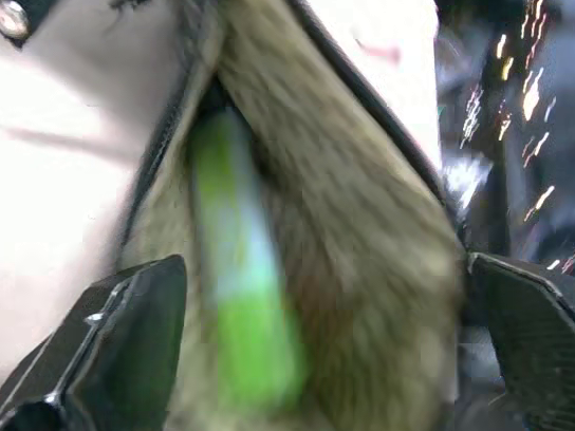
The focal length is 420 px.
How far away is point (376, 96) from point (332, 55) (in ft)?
0.052

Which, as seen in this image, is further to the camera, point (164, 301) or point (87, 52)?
point (87, 52)

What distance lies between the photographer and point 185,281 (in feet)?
0.330

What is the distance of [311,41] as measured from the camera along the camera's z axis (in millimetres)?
107

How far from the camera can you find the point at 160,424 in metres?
0.078

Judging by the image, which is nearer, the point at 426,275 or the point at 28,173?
the point at 426,275

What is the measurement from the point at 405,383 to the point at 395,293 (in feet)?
0.075

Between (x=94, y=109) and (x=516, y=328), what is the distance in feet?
0.496

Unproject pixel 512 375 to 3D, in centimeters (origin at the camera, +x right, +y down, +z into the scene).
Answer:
(4.5, 3.2, 8.3)

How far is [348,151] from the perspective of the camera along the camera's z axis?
0.110 m

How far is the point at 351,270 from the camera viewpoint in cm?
11.8

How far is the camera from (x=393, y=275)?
10.5 cm

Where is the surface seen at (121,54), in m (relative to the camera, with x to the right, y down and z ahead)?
(-0.066, -0.064, 0.164)

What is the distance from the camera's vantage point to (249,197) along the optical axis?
0.491 feet

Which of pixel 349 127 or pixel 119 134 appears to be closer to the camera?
pixel 349 127

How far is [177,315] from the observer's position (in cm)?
9.5

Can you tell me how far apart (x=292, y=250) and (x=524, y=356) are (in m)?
0.079

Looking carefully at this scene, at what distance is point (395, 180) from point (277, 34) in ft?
0.165

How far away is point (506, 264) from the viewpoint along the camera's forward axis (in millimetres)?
85

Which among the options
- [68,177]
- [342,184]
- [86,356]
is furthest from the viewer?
[68,177]

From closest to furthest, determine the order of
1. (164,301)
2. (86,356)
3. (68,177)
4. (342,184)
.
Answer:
(86,356) → (164,301) → (342,184) → (68,177)

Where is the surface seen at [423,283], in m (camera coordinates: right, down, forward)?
(0.032, 0.016, 0.099)
